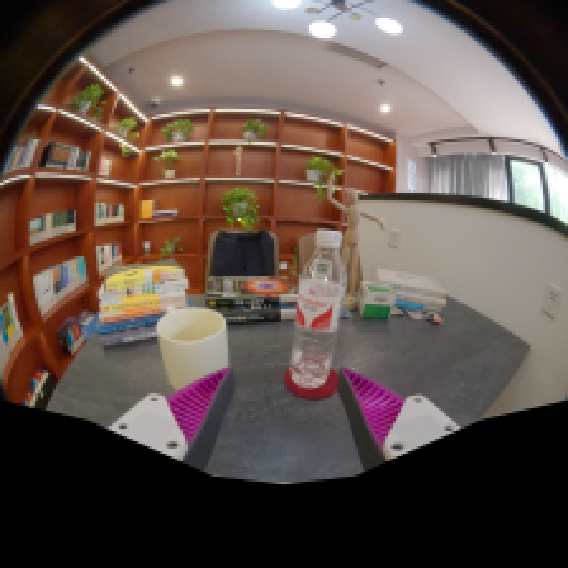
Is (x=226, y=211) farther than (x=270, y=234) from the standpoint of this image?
Yes

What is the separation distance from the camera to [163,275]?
0.456 metres

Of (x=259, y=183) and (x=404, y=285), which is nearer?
(x=404, y=285)

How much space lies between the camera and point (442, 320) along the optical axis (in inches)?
20.73

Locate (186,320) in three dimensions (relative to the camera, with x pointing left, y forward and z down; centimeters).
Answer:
(13.5, 28.1, 5.1)

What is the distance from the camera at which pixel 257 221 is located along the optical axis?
2210mm

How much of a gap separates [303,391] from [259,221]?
229.4 centimetres

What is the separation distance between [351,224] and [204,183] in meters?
2.052

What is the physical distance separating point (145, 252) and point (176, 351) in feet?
8.671

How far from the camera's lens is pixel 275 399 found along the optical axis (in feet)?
0.917

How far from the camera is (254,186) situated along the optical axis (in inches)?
91.55

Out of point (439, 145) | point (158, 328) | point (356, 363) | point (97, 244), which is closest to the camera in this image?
point (158, 328)

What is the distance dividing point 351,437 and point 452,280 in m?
0.830

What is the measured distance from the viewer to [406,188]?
245.4cm

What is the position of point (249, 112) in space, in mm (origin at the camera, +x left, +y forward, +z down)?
(399, 1936, -1936)

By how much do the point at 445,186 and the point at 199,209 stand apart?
10.321 feet

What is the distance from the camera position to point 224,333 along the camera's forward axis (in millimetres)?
252

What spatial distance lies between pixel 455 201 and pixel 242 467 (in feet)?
3.400

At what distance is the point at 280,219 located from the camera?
93.07 inches

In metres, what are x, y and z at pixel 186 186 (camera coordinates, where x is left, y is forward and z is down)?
(1.128, 2.188, -1.110)

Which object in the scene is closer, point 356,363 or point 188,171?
point 356,363

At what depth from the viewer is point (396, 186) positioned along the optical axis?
241.2cm

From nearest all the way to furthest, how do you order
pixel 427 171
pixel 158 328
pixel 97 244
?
pixel 158 328
pixel 97 244
pixel 427 171
